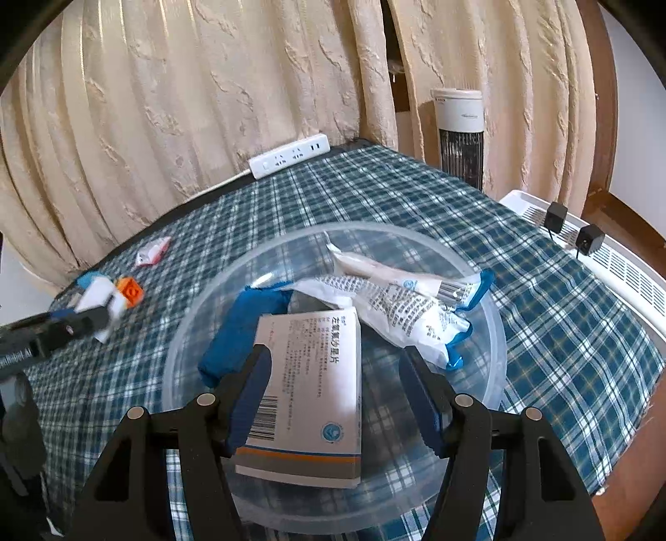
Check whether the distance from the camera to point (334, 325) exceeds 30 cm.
No
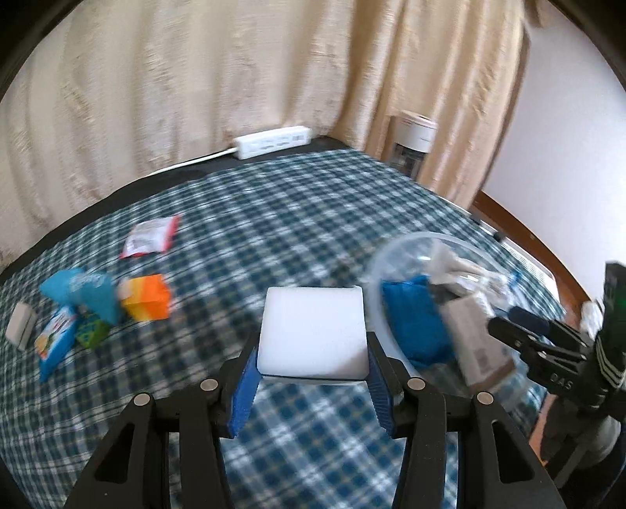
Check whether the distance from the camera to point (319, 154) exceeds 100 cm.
No
